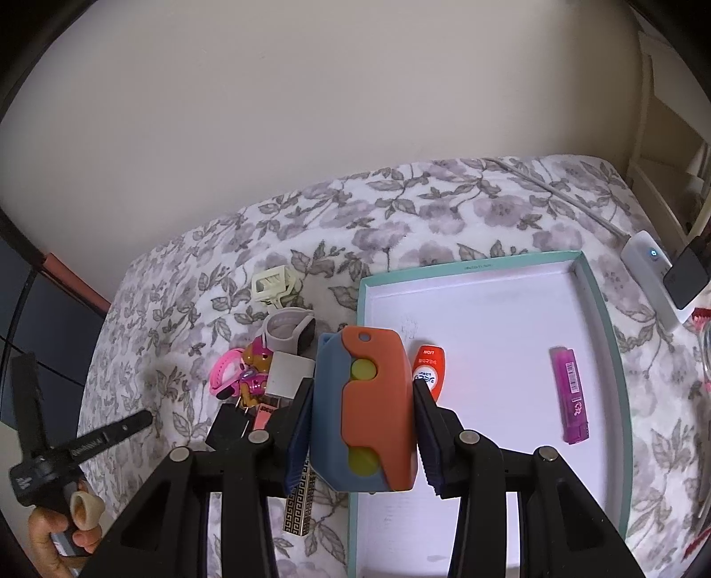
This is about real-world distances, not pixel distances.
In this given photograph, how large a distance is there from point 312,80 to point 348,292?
1.042ft

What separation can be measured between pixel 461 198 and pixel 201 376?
0.418 m

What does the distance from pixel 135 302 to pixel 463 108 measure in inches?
31.49

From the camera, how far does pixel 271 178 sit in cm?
43.8

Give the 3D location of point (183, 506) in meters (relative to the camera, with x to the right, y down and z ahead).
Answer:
(-0.045, 0.048, 0.045)

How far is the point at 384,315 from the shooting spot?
0.888 ft

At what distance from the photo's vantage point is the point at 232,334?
334 mm

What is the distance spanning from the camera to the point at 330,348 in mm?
113

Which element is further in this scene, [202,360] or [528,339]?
[202,360]

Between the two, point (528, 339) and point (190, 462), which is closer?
point (190, 462)

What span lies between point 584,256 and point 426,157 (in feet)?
0.947

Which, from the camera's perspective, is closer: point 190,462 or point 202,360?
point 190,462

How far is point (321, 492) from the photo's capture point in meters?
0.211

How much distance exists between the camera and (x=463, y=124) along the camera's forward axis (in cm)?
31.8

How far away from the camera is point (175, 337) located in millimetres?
382

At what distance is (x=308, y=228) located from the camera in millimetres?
379

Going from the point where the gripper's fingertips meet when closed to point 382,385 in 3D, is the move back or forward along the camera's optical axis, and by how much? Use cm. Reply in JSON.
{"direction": "back", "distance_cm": 2.5}

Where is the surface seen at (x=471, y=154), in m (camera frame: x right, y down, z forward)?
(0.176, -0.253, 0.355)

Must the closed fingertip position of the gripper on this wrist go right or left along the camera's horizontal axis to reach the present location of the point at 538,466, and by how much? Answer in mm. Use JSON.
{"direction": "right", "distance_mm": 51}

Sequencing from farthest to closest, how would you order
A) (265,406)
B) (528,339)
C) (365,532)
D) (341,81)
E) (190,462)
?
(341,81) > (265,406) > (528,339) > (365,532) > (190,462)

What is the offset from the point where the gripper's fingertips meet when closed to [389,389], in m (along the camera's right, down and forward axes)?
(0.010, -0.007, -0.027)

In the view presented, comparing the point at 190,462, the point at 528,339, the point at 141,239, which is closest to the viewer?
the point at 190,462

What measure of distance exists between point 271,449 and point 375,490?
0.134ft

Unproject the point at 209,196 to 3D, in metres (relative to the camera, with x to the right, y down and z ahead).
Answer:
(-0.320, -0.247, 0.478)

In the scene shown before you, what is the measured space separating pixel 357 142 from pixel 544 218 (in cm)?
29.6

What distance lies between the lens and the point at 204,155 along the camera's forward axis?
0.392m

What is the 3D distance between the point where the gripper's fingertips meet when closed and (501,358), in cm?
14.7
